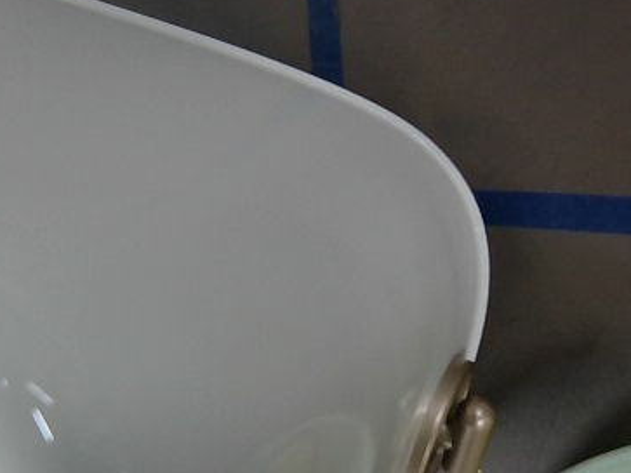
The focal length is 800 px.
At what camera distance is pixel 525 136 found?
21.4cm

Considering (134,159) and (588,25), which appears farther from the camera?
(588,25)

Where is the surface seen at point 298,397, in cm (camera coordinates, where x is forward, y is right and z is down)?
(13.2, -0.3, 2.7)

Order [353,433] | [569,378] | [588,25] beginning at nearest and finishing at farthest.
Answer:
[353,433] → [588,25] → [569,378]

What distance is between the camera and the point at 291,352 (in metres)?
0.134

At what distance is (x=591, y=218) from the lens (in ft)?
0.691

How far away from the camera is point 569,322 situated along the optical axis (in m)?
0.220

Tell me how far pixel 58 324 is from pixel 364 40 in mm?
143

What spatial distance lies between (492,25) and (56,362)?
0.149m

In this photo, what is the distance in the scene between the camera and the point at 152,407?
11.3cm

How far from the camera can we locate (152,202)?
0.453 ft

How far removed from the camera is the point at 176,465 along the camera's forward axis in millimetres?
113

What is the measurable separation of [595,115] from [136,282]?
5.22 inches

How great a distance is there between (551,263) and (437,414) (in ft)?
0.216

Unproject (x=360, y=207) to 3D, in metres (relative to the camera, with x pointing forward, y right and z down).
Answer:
(0.166, 0.009, -0.006)

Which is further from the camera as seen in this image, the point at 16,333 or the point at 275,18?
the point at 275,18

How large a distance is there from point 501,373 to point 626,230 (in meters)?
0.056

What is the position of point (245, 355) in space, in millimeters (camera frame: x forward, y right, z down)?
(128, -11, 19)

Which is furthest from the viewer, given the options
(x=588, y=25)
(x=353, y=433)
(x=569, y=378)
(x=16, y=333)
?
(x=569, y=378)

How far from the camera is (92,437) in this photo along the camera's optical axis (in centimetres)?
10.7

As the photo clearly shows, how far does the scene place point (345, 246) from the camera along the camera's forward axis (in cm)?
15.5

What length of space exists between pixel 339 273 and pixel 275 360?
2.6cm

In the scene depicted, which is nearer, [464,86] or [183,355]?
[183,355]
